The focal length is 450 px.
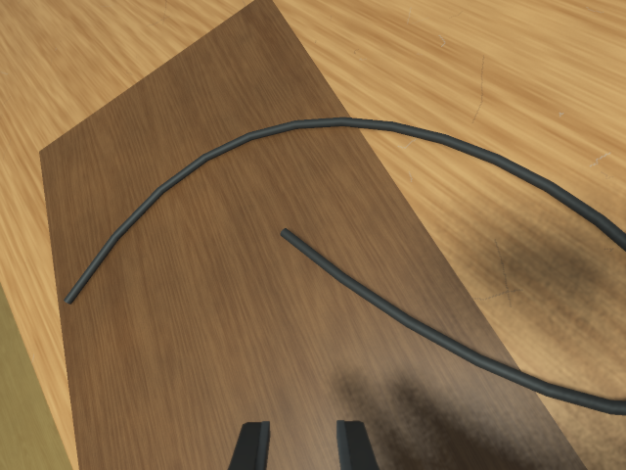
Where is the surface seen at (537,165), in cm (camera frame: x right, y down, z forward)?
(9.7, -3.0, 19.4)

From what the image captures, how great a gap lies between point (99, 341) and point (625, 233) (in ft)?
0.83

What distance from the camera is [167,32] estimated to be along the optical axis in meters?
0.33

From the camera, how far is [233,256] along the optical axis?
0.768 ft

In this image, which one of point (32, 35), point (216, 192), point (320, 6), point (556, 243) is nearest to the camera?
point (556, 243)

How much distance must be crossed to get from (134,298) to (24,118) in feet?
0.70

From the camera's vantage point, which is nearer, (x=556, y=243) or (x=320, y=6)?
(x=556, y=243)

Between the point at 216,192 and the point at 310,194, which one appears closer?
the point at 310,194

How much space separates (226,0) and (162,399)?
26.7 cm

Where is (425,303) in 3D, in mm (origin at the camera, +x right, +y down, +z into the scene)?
(47, 29, 189)

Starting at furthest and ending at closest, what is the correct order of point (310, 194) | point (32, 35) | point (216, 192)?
point (32, 35) → point (216, 192) → point (310, 194)

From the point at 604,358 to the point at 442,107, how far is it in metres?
0.13

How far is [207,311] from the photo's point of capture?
227 millimetres

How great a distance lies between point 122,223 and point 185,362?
9.7 centimetres

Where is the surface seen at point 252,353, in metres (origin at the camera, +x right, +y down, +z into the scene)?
(-0.028, 0.055, 0.209)

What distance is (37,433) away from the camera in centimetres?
138.2

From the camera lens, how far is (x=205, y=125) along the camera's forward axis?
0.28 m

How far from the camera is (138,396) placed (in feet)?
0.73

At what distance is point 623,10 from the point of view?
20.7 cm

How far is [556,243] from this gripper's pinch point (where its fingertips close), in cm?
12.5

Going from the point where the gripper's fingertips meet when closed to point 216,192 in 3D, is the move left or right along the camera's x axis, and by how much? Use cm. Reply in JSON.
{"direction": "left", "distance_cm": 5.2}

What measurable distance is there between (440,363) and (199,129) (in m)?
0.20

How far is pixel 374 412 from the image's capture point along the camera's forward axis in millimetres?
180

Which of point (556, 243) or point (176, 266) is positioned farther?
point (176, 266)

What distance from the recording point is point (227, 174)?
0.843ft

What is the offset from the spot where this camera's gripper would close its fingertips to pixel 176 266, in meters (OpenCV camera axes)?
(-0.072, -0.035, 0.123)
